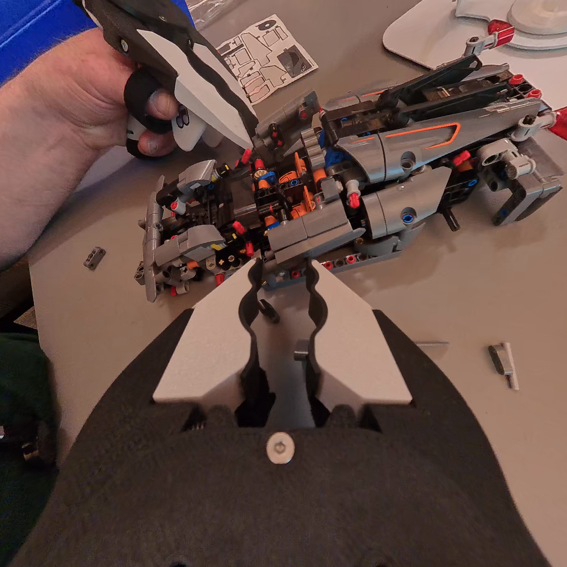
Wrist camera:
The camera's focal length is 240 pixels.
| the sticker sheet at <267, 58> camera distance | 29 cm |
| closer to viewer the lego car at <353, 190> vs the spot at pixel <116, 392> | The spot at pixel <116, 392> |
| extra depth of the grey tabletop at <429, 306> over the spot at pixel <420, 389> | 8 cm |
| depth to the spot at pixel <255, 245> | 17 cm |
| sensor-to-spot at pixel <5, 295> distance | 35 cm |
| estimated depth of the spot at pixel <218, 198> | 18 cm |
